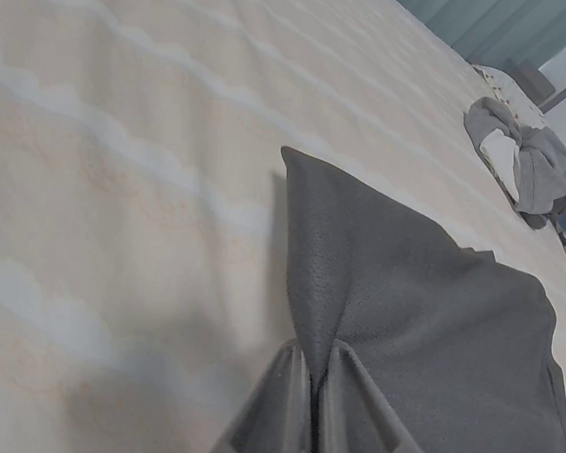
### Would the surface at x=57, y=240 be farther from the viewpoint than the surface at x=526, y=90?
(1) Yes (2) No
2

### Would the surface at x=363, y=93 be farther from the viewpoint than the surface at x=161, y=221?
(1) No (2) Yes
2

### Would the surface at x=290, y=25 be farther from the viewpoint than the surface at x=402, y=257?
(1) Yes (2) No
1

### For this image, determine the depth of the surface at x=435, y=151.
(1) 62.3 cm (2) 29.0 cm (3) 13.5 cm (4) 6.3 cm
2

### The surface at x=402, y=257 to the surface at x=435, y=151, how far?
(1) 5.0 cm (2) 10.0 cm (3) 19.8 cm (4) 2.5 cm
3

